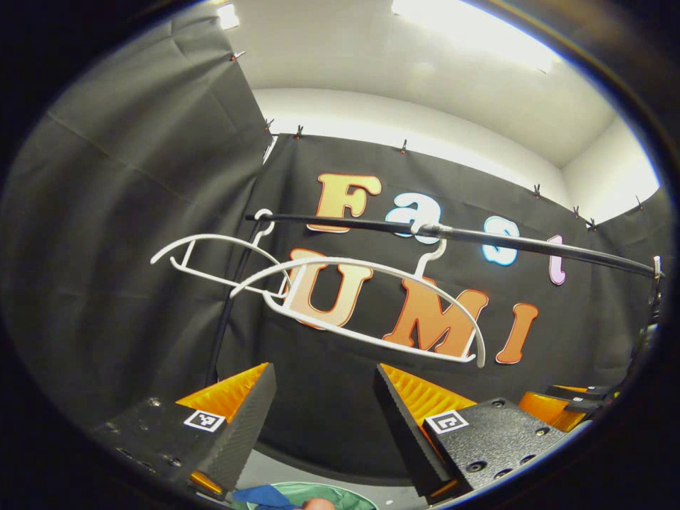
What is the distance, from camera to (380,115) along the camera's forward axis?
1.57 meters

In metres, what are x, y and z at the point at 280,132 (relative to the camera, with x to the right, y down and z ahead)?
(-0.308, -0.751, 1.021)

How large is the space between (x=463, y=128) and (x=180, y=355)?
8.464ft

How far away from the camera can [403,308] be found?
2.364 ft

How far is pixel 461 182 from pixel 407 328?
2.355 ft

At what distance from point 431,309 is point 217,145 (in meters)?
1.02

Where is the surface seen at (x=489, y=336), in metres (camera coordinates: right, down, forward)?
(0.561, 0.337, 0.657)

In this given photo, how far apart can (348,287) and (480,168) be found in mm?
916

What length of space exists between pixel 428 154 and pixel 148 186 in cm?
110.1

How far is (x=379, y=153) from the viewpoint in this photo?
2.974 ft

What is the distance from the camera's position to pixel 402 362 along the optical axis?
0.70m

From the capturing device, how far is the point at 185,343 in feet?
2.11

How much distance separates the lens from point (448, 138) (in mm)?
1486

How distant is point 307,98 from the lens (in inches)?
62.73

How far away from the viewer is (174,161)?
494mm

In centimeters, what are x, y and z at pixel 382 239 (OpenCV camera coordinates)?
(15.1, -6.1, 78.7)

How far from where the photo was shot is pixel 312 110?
1.58 metres

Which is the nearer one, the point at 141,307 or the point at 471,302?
the point at 141,307

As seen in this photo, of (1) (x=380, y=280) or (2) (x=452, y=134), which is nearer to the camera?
(1) (x=380, y=280)

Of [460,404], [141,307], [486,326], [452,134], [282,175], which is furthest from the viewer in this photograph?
[452,134]

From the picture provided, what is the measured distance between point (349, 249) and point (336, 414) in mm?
733

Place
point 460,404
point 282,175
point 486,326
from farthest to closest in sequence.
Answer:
point 282,175
point 486,326
point 460,404

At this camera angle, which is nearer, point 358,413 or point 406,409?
point 406,409
